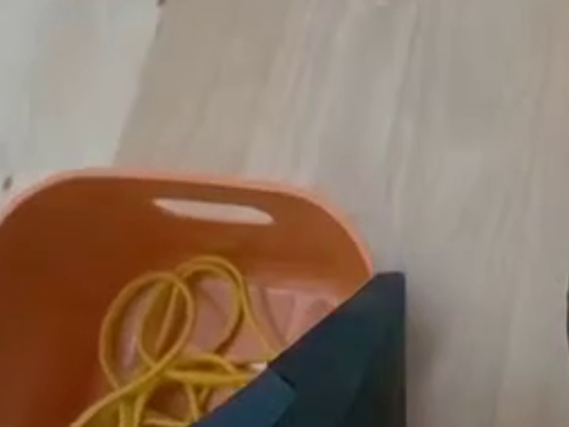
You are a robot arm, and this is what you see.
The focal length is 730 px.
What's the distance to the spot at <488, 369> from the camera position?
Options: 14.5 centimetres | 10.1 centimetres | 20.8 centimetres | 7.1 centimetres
20.8 centimetres
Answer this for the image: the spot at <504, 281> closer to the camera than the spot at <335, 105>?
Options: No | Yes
Yes
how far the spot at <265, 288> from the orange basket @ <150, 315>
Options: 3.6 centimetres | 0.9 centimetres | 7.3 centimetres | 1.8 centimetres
3.6 centimetres
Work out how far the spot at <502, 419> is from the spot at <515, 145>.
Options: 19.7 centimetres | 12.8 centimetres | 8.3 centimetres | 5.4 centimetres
8.3 centimetres
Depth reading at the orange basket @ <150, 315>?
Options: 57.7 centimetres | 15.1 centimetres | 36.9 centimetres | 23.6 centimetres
23.6 centimetres
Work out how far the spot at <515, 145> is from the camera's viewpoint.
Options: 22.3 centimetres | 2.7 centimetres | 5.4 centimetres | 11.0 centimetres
22.3 centimetres
